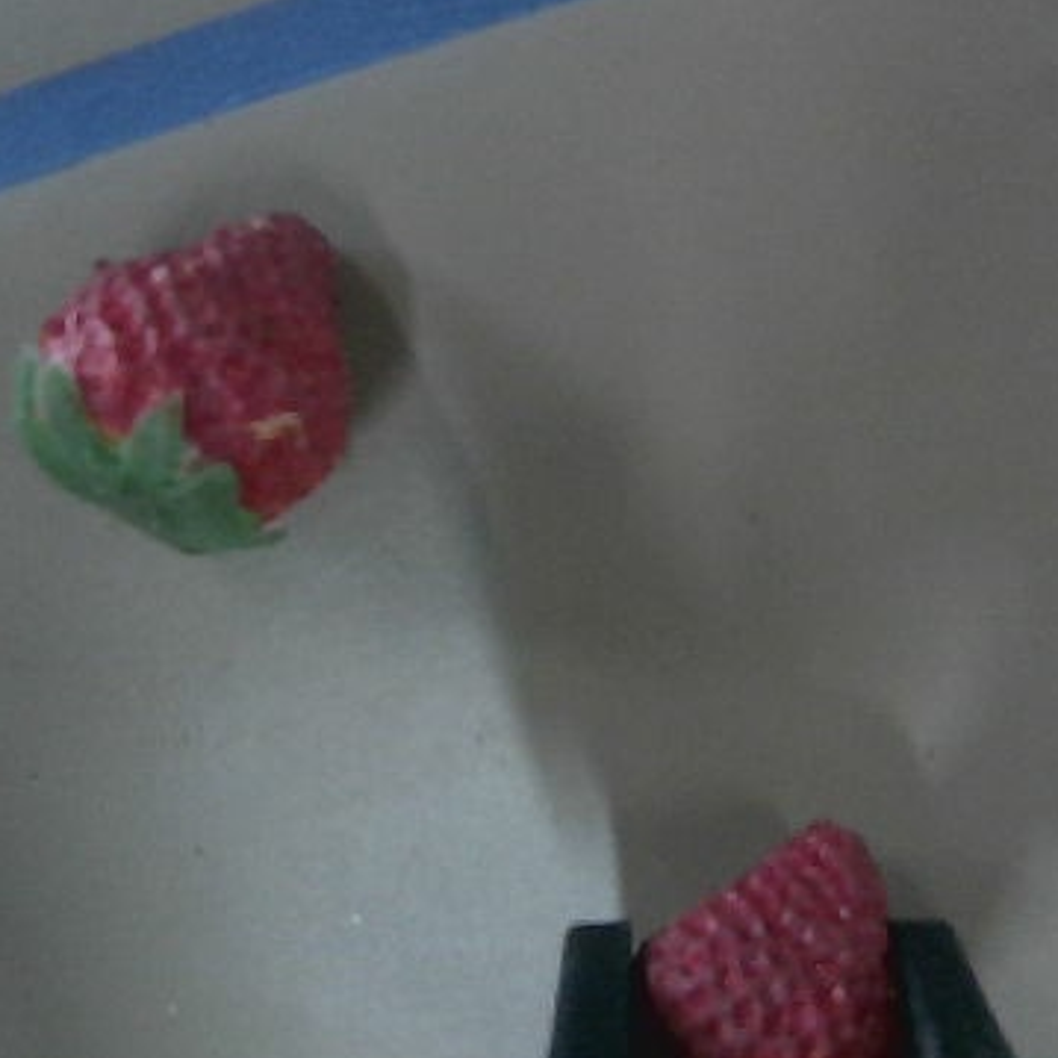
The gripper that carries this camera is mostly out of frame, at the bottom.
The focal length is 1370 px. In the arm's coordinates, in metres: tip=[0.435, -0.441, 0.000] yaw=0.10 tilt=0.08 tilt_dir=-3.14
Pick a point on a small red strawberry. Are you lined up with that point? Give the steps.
Small red strawberry: at (184, 393)
Where the gripper would land: (759, 1010)
Gap right in the image ≈ -0.053 m
Gap up in the image ≈ 0.074 m
Image right, in the arm's axes = (cos(yaw), sin(yaw)) = (cos(0.10), sin(0.10)) = (0.995, 0.100)
Image up, in the arm's axes = (-sin(yaw), cos(yaw)) = (-0.100, 0.995)
Move = gap right × image right + gap up × image up = -0.053 × (0.995, 0.100) + 0.074 × (-0.100, 0.995) = (-0.060, 0.068) m
Target = tip + move = (0.435, -0.441) + (-0.060, 0.068) = (0.375, -0.373) m
Distance to move = √((-0.060)² + 0.068²) = 0.091 m
Lined up (within 0.02 m)? 0.091 ≥ 0.02, so no
